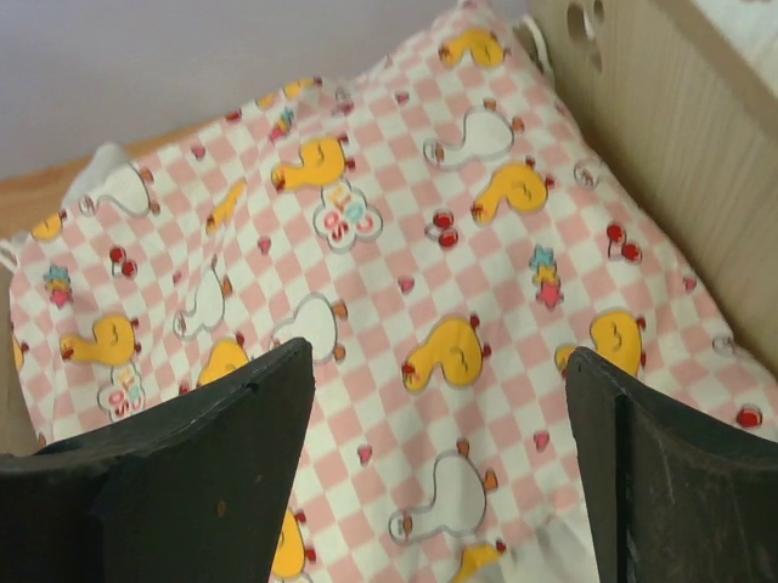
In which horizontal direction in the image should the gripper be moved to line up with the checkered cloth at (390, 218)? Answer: Left
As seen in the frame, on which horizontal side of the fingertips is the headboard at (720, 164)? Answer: Right
